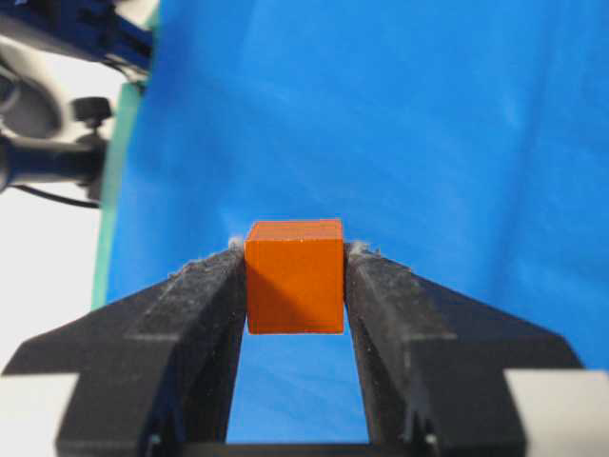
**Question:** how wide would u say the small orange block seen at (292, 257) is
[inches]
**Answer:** about 0.9 in

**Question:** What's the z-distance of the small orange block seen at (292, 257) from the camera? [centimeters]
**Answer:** about 15.2 cm

